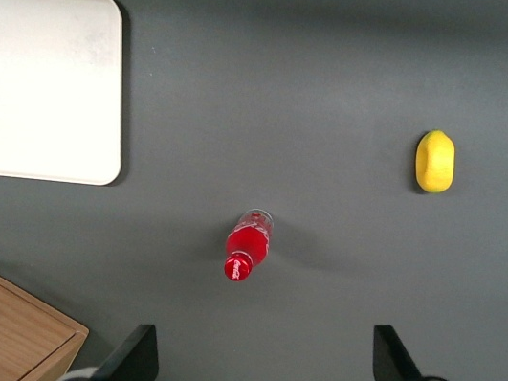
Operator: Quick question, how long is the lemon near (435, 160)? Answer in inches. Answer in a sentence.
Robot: Based on the photo, the length of the lemon near (435, 160) is estimated at 3.4 in.
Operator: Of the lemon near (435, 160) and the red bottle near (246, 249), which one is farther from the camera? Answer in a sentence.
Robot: Ranking the red bottle near (246, 249) and the lemon near (435, 160) by depth, the farther comes out as the lemon.
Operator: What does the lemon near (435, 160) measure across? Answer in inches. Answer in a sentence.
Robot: The span of the lemon near (435, 160) from edge to edge is 2.1 in.
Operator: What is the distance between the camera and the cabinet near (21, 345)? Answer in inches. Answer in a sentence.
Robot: From the lens, the cabinet near (21, 345) is about 20.4 in away.
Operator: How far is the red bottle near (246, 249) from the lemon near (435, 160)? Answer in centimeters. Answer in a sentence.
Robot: The Euclidean distance from the red bottle near (246, 249) to the lemon near (435, 160) measures 28.8 cm.
